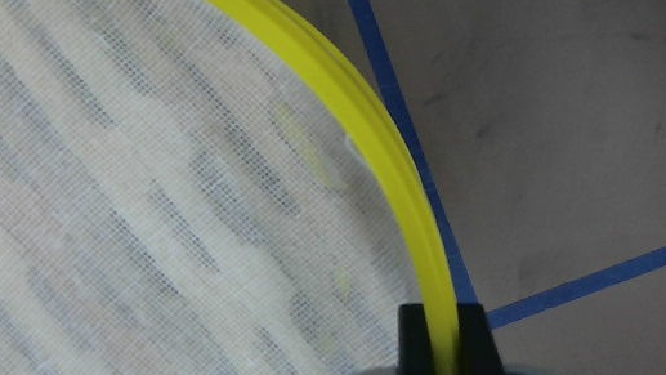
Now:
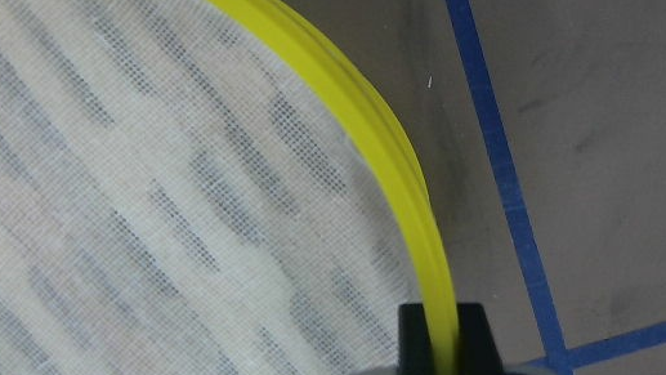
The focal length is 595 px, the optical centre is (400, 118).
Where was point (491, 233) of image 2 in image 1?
hidden
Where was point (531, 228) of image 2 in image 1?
[442, 208]
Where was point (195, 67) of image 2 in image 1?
moved
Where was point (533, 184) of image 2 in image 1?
[442, 169]
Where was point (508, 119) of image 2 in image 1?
[415, 112]
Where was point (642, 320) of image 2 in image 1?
[547, 282]
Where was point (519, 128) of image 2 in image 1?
[425, 119]
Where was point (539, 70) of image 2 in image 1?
[438, 67]
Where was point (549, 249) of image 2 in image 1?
[460, 225]
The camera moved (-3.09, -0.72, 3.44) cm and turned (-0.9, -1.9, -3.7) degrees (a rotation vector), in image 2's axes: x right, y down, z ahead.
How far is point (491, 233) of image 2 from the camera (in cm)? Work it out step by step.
Match in image 1: hidden, so can't triangulate
Depth by eye ~ 27.3 cm
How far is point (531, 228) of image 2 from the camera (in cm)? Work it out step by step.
Match in image 1: (442, 208)
Lens distortion: small
Without the rotation = (442, 208) rotated by (0.9, 1.9, 3.7) degrees = (456, 202)
Disparity in x = 456 - 531 = -75 px
Pixels from centre = 456 - 400 = 56 px
Depth = (focal length * move right - pixels from centre * move ahead) / disparity = (595 * (-3.09) - 56 * 3.44) / (-75) = (-1838.55 - 192.64) / (-75) = -2031.19 / (-75) = 27.1 cm
